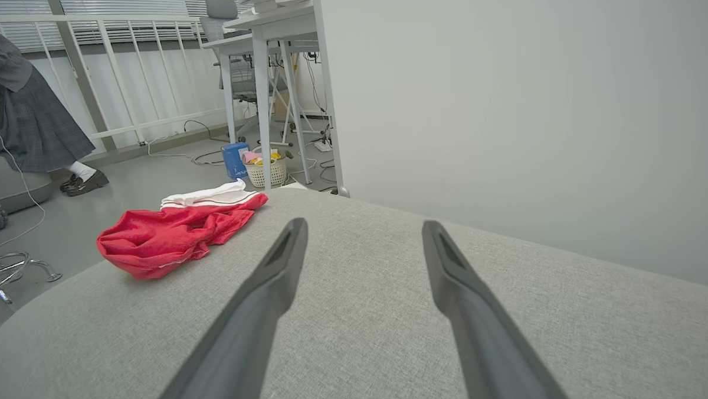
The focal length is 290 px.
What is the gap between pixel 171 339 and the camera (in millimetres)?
278

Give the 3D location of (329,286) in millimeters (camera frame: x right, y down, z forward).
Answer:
(-27, 95, 313)

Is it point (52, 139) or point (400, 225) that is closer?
point (400, 225)

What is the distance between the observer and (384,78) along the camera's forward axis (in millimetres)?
645

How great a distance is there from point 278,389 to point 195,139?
3160mm

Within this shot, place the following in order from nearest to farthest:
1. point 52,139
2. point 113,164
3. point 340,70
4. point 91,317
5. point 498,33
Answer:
1. point 91,317
2. point 498,33
3. point 340,70
4. point 52,139
5. point 113,164

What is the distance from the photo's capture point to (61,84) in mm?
2075

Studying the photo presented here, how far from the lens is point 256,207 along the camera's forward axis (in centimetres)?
50.6

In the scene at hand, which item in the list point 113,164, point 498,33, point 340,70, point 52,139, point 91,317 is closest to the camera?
point 91,317

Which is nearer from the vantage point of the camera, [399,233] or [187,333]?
[187,333]

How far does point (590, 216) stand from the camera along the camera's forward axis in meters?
0.48

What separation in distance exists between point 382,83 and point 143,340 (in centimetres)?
61.6

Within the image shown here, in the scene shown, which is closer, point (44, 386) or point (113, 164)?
point (44, 386)

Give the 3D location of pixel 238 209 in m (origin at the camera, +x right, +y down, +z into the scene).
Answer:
(-0.187, 0.016, 0.467)

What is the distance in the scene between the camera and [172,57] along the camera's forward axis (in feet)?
8.49

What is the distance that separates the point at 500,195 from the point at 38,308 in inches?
29.66

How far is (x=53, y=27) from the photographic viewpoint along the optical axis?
6.450 feet

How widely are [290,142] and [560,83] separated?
2227 millimetres

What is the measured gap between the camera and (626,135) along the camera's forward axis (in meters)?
0.41

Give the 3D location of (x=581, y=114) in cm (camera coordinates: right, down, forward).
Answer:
(35.5, -13.3, 44.0)

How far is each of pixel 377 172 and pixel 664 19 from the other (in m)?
0.57

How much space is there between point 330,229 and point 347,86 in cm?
44.4

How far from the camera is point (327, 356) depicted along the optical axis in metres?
0.24
